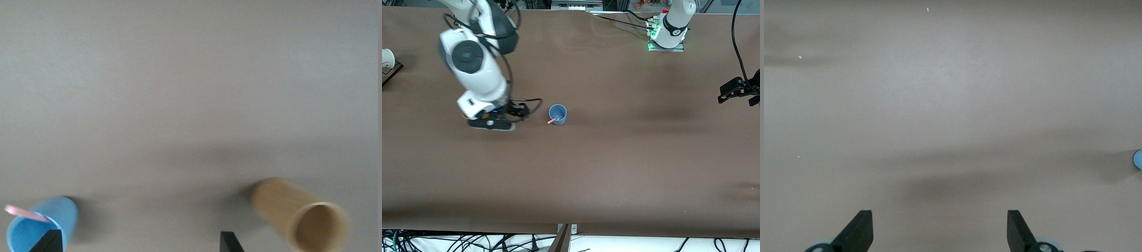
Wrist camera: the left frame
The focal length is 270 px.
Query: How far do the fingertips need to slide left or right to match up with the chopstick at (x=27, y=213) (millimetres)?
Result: 166 millimetres to the left.
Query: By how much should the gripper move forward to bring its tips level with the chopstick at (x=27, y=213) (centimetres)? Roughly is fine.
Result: 19 centimetres.
